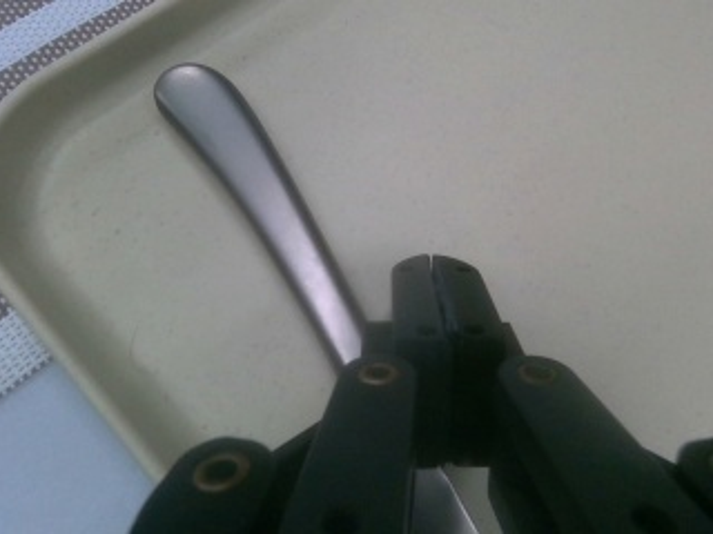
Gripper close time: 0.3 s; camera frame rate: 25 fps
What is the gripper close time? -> 0.3 s
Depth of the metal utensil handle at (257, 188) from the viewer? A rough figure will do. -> 5 inches, roughly.
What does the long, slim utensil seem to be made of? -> It seems to be made of shiny metal, probably steel.
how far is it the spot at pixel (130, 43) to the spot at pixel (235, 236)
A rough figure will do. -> approx 2 inches
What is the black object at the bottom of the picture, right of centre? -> A robot gripper
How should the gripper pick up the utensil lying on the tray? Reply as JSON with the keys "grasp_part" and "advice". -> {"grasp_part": "handle", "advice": "Line the jaws up across the handle, close them gently but firmly as the smooth surface may slip, and lift slowly."}
